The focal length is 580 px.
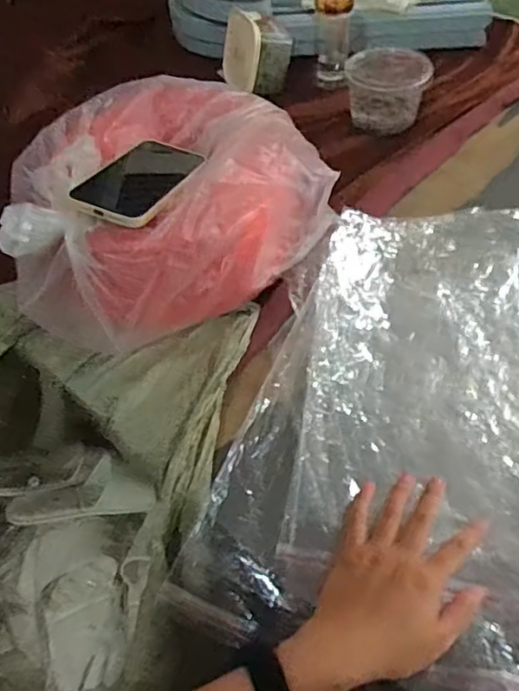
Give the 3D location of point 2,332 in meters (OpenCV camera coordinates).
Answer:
(-0.272, -0.013, 0.604)

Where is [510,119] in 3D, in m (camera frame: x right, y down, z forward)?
(0.342, -0.308, 0.788)

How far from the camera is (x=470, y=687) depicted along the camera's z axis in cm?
40.2

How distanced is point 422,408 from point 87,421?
51.0 centimetres

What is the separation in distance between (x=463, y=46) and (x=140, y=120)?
582 mm

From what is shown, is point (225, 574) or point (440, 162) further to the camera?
point (440, 162)

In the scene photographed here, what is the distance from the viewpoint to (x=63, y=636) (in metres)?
0.706

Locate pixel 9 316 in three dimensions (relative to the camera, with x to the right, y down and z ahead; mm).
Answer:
(-260, -30, 595)

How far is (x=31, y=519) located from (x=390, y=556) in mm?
557

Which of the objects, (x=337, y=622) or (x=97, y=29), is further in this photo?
(x=97, y=29)

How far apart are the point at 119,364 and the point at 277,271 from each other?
190mm

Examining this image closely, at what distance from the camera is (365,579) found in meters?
0.424

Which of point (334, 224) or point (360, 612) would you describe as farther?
point (334, 224)

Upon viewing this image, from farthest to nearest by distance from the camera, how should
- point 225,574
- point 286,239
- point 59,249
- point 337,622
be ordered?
point 286,239, point 59,249, point 225,574, point 337,622

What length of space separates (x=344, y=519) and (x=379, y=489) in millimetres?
40

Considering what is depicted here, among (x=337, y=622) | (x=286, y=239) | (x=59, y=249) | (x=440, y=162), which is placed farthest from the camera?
(x=440, y=162)

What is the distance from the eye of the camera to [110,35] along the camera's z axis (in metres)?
1.207

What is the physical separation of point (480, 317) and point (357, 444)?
0.190 m

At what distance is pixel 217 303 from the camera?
1.891 feet

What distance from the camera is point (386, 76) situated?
740 mm

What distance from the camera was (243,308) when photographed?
0.604 metres

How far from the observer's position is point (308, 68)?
0.864 metres

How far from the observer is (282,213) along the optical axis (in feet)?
1.858
